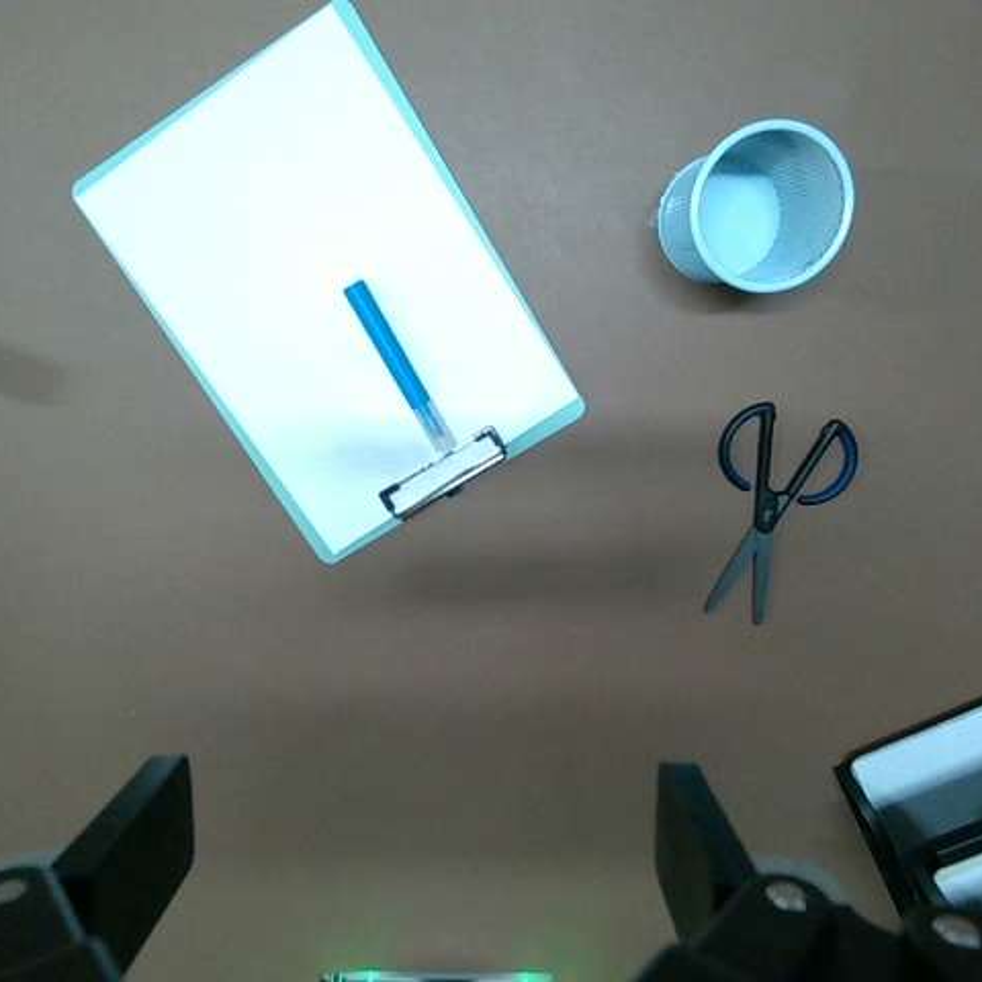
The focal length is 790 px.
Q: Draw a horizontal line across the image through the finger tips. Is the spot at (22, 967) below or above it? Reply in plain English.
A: The spot at (22, 967) appears below the finger tips in the image.
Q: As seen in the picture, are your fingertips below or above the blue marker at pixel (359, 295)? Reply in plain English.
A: The fingertips appear below the blue marker at pixel (359, 295) in the picture.
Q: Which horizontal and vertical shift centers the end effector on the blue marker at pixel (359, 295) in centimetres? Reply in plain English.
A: The move is 6.8 cm to the left and 14.9 cm up.
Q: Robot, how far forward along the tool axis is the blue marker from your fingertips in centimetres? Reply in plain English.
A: Still 38.0 cm.
